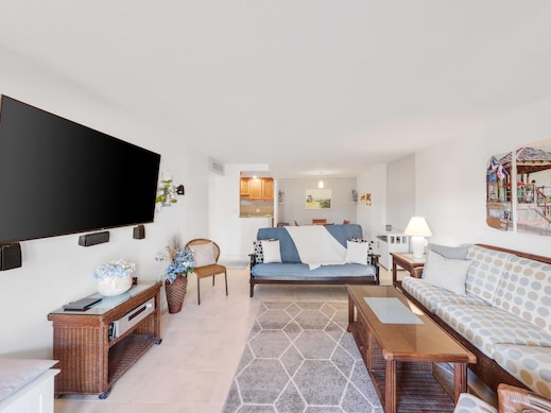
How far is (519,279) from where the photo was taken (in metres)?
1.87

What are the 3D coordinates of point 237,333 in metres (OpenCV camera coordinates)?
(-0.39, 1.35, 2.55)

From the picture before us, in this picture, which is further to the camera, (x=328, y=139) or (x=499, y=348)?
(x=328, y=139)

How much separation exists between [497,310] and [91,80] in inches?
147

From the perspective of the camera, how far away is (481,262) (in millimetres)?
2284

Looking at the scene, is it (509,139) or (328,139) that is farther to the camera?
(328,139)

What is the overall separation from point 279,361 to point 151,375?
1.05 m

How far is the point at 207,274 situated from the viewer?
331 centimetres

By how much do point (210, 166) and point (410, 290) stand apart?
3.73m

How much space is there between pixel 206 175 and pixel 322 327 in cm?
308

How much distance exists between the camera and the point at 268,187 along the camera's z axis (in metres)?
7.49

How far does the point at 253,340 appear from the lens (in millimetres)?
2416

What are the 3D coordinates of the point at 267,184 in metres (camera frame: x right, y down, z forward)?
(-0.22, -0.72, 7.48)

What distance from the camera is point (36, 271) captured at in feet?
5.45

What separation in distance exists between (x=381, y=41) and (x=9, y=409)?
2.58 meters

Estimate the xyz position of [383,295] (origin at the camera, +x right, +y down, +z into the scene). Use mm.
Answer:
(1098, 891, 2314)

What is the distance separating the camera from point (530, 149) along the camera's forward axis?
209 cm

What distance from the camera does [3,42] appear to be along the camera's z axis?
4.69 feet

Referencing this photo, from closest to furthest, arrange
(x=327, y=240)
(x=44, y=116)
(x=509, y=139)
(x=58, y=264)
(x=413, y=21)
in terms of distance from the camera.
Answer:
(x=413, y=21)
(x=44, y=116)
(x=58, y=264)
(x=509, y=139)
(x=327, y=240)

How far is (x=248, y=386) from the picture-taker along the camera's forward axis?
1810 millimetres

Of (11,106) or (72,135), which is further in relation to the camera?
(72,135)

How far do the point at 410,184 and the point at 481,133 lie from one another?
1.72 metres

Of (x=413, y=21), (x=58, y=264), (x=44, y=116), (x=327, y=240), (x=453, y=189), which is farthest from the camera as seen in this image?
(x=327, y=240)
